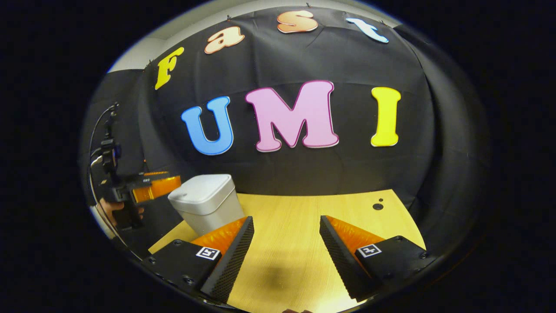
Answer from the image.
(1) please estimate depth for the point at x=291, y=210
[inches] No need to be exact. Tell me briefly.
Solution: Along the camera's viewing axis, the point at x=291, y=210 is 27 in out.
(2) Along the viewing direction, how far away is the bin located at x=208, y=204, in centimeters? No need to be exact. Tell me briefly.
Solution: The depth of the bin located at x=208, y=204 is 36 cm.
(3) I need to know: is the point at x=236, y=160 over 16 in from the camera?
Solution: yes
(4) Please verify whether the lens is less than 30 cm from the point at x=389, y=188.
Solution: no
